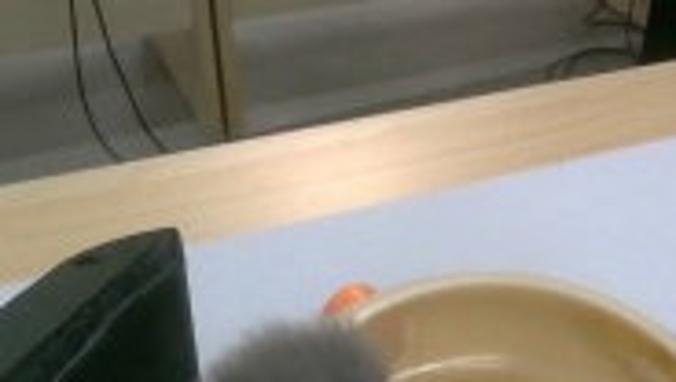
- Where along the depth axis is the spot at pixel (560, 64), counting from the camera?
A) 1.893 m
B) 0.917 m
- A
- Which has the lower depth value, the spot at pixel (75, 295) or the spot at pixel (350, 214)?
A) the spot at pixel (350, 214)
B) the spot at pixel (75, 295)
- B
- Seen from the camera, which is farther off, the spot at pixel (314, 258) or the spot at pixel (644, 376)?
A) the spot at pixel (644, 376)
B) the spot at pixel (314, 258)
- B
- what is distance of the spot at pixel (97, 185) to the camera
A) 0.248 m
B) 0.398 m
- B
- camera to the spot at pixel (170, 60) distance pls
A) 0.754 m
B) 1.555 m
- B
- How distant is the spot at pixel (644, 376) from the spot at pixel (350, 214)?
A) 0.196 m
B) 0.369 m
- A
